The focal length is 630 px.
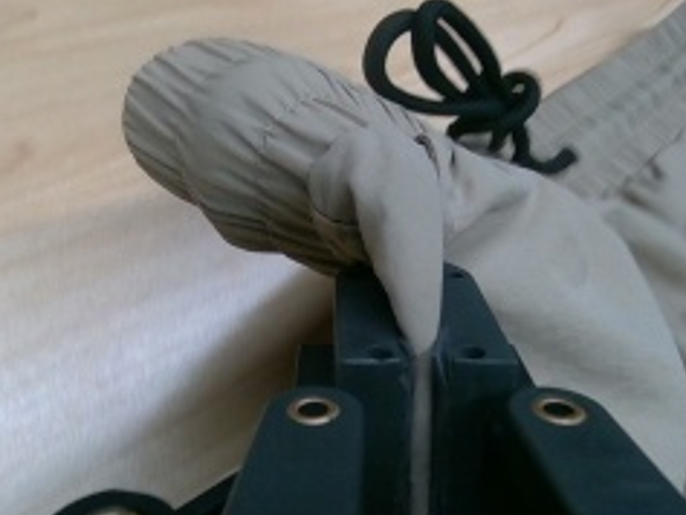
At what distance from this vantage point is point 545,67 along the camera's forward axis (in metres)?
0.310

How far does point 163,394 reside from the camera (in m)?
0.168

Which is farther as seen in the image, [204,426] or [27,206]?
[27,206]

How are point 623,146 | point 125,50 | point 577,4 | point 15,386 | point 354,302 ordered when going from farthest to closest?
point 577,4 > point 623,146 > point 125,50 > point 15,386 > point 354,302

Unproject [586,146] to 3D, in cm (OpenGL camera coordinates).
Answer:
(10.8, 4.9, -28.1)

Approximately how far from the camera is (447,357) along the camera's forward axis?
0.081 m

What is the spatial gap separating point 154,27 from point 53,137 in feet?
0.228

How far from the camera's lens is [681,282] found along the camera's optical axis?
0.744 feet

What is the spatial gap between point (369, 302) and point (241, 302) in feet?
0.335

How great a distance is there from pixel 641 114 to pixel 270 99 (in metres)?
0.253

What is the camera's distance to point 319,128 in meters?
0.109

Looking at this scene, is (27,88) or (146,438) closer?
(146,438)

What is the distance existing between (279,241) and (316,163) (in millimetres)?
25

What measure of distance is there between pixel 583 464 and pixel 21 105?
20.9 centimetres

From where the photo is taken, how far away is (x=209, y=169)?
113mm

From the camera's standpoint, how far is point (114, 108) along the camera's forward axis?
21.9 centimetres

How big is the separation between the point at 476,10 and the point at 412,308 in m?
0.273

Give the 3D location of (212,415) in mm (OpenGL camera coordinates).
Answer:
(-35, -43, -169)

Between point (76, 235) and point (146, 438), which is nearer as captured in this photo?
point (146, 438)

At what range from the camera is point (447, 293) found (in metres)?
0.100

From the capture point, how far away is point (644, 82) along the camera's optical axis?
32.2cm

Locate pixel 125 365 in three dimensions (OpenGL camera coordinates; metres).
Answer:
(-0.059, -0.030, -0.170)

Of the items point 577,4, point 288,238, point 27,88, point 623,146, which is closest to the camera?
point 288,238
